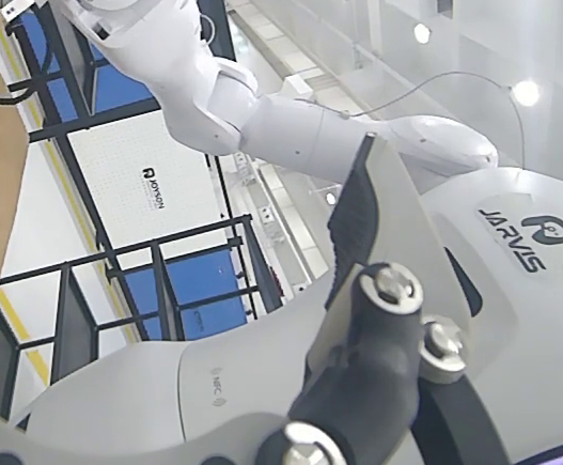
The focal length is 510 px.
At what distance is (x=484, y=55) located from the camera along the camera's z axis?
18.753 feet

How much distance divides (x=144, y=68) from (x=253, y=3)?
23.540 feet

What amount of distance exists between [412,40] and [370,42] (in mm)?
557

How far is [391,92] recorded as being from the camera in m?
6.476

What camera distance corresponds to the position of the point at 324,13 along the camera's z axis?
6.691 metres

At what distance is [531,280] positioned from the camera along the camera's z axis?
430mm

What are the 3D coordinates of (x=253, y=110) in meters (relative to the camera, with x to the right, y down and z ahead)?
(-0.026, -0.133, 0.581)

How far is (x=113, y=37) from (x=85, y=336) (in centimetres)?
152.9

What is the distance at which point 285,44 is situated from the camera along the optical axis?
271.86 inches

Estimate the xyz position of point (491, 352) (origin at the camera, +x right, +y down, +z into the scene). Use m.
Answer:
(0.133, 0.075, 0.410)

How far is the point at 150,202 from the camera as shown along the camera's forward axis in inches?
144.37

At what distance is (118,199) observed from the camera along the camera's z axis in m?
3.573

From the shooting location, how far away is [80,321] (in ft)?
5.694

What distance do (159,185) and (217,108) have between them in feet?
10.299

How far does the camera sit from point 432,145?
0.641m

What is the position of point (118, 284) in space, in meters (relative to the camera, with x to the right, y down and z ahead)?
(-1.054, 0.374, 3.405)
